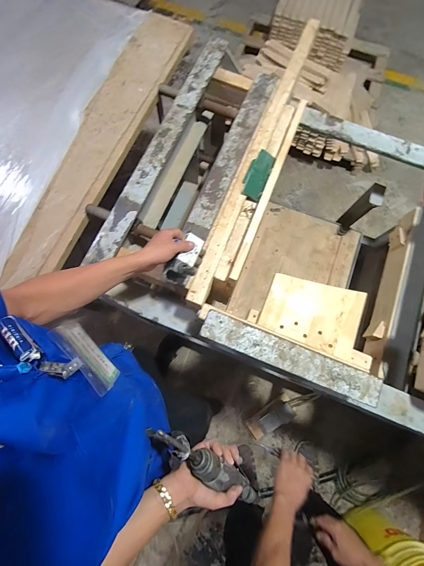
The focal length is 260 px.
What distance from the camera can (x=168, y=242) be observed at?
536 millimetres

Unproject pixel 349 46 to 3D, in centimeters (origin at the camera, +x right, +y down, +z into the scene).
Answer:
(82.6, -142.3, 157.0)

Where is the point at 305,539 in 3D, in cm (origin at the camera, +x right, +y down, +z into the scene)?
(41.9, 115.0, 117.1)

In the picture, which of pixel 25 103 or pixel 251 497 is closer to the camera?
pixel 251 497

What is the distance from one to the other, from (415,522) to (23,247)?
1.865 meters

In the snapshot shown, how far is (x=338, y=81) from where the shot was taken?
1.353m

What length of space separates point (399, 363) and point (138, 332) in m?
1.104

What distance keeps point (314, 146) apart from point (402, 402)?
1371 mm

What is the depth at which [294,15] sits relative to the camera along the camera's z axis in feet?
5.070

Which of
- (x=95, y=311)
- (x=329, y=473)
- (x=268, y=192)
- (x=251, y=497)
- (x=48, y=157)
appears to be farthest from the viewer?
(x=95, y=311)

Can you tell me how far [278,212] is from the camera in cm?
131.0

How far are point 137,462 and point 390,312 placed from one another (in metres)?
0.848

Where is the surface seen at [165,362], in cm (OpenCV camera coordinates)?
(-23.8, 40.4, 132.6)

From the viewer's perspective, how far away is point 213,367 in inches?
53.42

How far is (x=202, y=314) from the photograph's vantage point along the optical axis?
0.589 meters

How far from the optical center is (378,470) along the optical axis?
1.192 meters

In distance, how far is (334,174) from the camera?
1.624 metres

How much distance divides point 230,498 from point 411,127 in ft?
7.468

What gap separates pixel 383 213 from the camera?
1562 millimetres

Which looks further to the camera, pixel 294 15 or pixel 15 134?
pixel 294 15

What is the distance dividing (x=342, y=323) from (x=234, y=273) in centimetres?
27.3

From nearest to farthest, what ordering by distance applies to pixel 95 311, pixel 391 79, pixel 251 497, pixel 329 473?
pixel 251 497, pixel 329 473, pixel 95 311, pixel 391 79

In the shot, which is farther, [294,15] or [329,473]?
[294,15]
